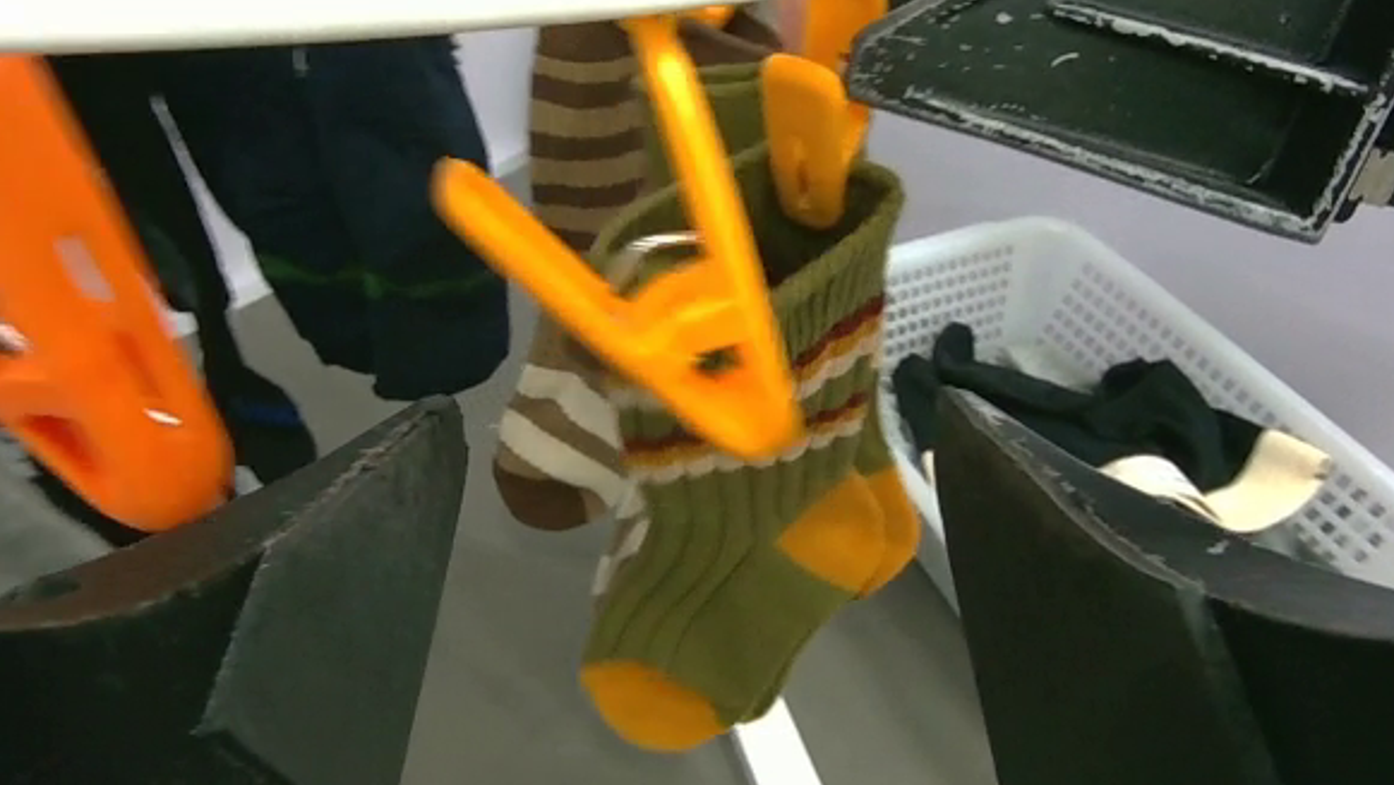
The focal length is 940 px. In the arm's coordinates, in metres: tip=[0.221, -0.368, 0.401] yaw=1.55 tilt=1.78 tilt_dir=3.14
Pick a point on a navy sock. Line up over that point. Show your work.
Navy sock: pixel (365, 210)
Spot straight below the gripper: (694, 415)
Offset right in the picture: about -0.132 m
Offset up in the picture: about 0.224 m
Picture right, in the arm's axes = (cos(yaw), sin(yaw)) = (cos(1.55), sin(1.55)) = (0.021, 1.000)
Picture up, in the arm's axes = (-sin(yaw), cos(yaw)) = (-1.000, 0.021)
Move = offset right * picture right + offset up * picture up = -0.132 * (0.021, 1.000) + 0.224 * (-1.000, 0.021) = (-0.227, -0.127) m
New position = tip + move = (0.221, -0.368) + (-0.227, -0.127) = (-0.006, -0.495) m
Length of the move = sqrt((-0.227)^2 + (-0.127)^2) = 0.260 m
Lined up to begin with (within 0.02 m)? 0.260 >= 0.02, so no
